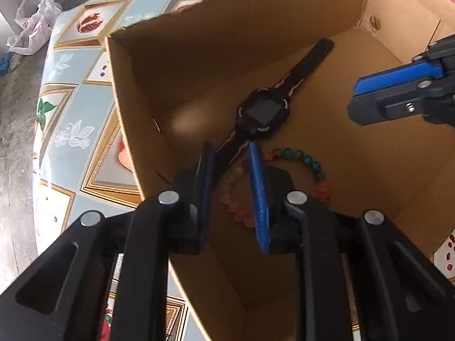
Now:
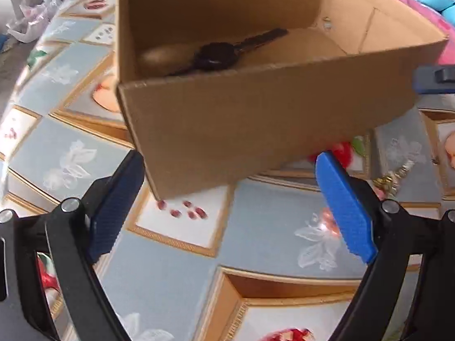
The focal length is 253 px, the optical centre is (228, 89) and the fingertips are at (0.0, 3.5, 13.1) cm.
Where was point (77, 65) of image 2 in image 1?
[90, 118]
